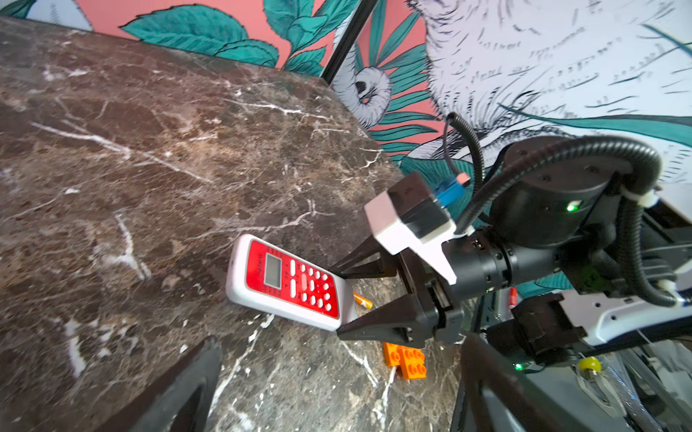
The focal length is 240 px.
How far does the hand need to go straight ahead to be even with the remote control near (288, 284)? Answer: 0.090 m
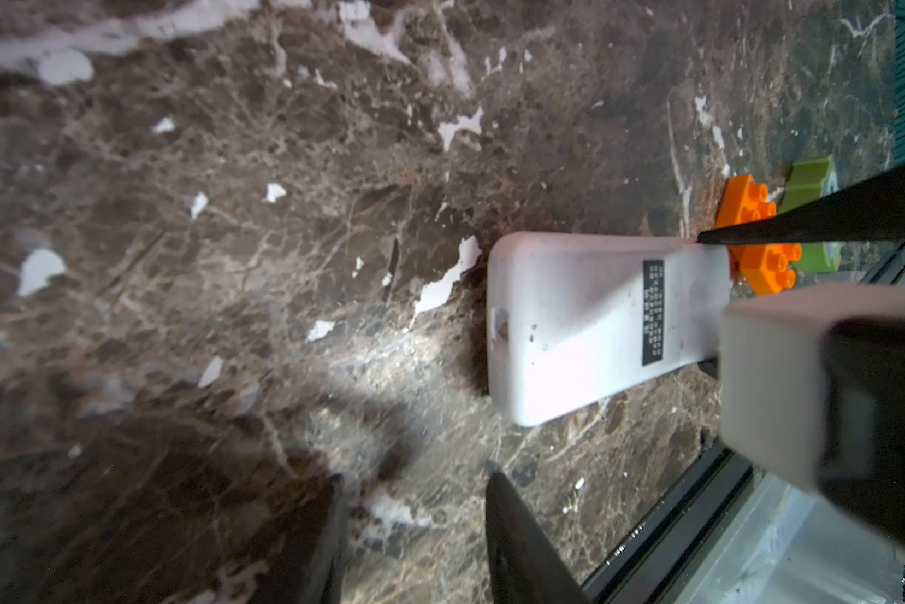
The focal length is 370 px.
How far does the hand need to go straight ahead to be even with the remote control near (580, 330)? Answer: 0.038 m
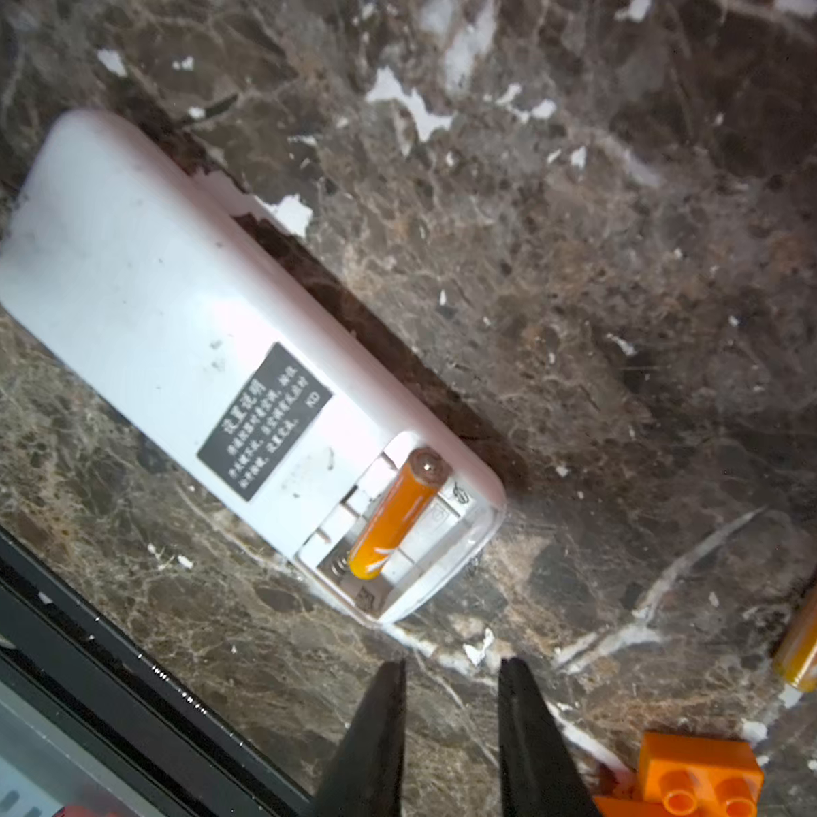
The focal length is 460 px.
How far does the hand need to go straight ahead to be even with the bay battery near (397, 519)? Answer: 0.026 m
